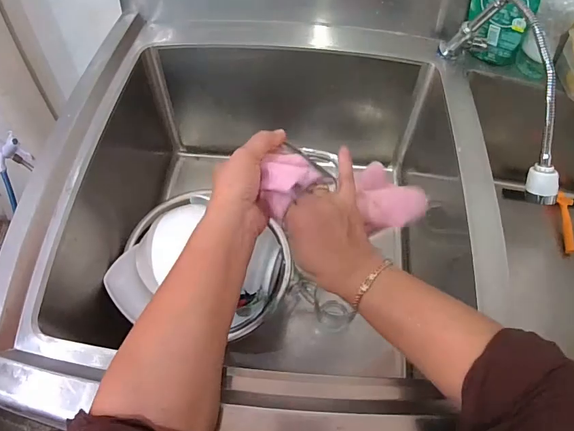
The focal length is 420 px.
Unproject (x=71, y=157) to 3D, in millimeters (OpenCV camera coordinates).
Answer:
(-293, -82, 513)

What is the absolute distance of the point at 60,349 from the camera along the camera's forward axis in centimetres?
40.5

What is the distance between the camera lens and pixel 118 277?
23.33 inches

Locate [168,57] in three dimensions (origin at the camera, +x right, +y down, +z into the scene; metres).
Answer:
(-0.254, -0.340, 0.826)

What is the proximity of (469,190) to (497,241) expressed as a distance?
0.256 feet

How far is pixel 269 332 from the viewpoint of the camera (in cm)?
72.9

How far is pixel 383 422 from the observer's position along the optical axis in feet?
2.184

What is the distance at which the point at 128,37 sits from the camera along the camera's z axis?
25.72 inches

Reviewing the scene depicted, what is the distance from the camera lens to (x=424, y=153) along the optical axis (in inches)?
33.02

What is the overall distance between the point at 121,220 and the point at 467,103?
1.968ft

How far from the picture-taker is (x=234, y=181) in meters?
0.398

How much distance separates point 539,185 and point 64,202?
24.85 inches

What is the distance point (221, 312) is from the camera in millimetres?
355

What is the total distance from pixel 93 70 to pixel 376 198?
0.487m

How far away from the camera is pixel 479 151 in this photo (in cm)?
53.2

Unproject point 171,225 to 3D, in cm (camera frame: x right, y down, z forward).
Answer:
(-17.4, 1.5, 61.4)
